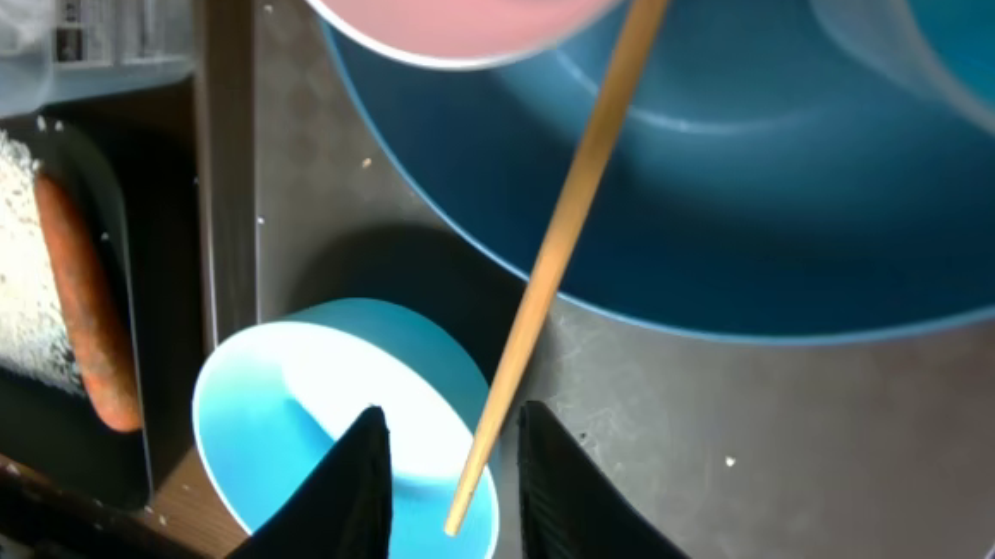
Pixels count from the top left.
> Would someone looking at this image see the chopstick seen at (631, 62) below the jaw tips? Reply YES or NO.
NO
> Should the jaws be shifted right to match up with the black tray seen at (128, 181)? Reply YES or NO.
NO
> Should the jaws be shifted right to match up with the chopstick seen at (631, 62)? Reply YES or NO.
YES
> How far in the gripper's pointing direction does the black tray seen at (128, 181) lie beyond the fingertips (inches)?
4.6
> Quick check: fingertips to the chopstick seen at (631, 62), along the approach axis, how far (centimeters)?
5.6
